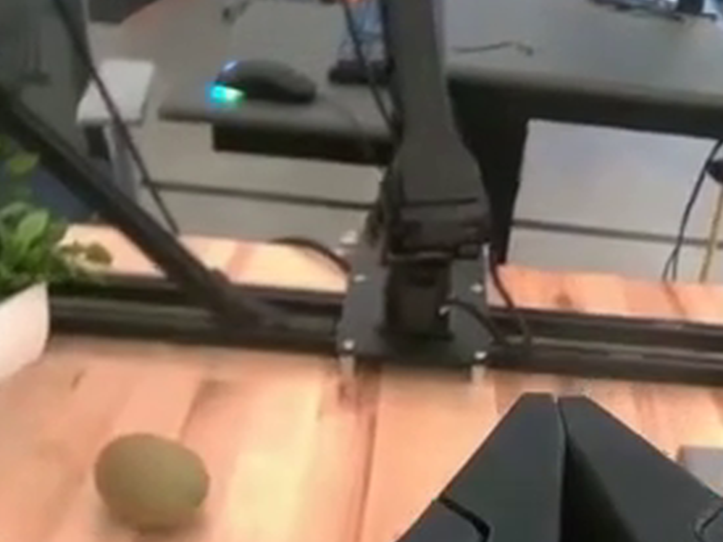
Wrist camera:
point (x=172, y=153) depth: 3.424 metres
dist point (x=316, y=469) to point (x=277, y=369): 0.124 metres
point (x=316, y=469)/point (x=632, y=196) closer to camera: point (x=316, y=469)
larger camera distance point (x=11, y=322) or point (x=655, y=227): point (x=655, y=227)
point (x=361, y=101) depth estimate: 1.111 metres
